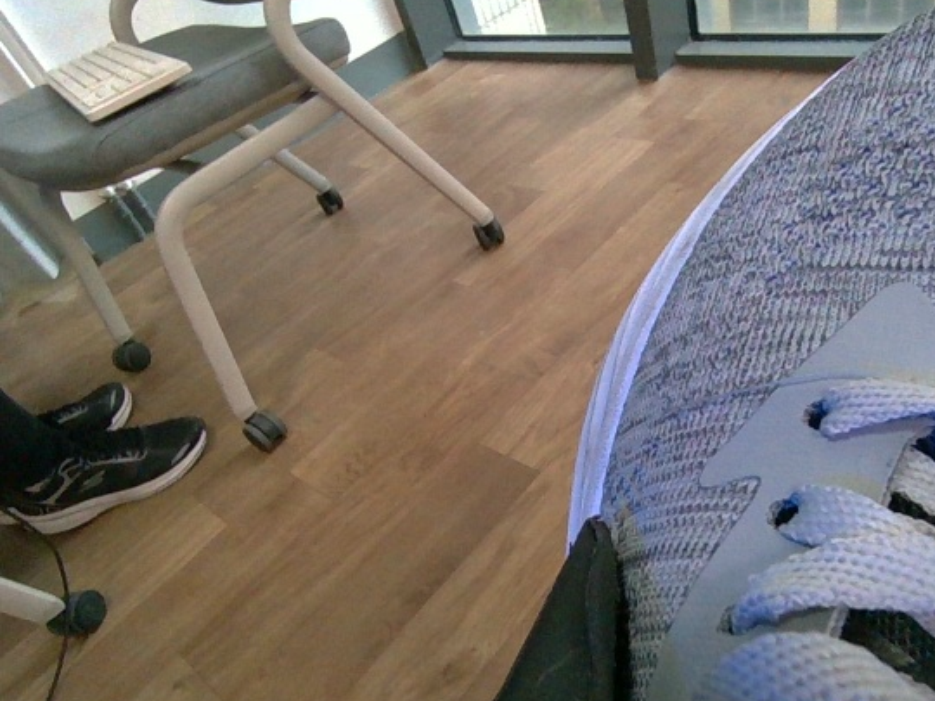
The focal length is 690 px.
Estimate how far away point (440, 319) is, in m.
1.164
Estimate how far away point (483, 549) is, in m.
0.787
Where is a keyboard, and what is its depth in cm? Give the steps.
Location: (120, 78)
Edges: (65, 99), (162, 53)
Apparent size = sqrt((162 - 65)^2 + (99 - 53)^2) = 107 px
Actual size ≈ 13.1 cm
Depth = focal length * actual size / apparent size = 690 * 13.1 / 107 = 84.5 cm
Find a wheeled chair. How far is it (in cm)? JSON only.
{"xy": [258, 97], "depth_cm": 86.8}
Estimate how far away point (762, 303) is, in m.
0.099
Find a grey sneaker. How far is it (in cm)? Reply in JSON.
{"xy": [899, 284], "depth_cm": 9.0}
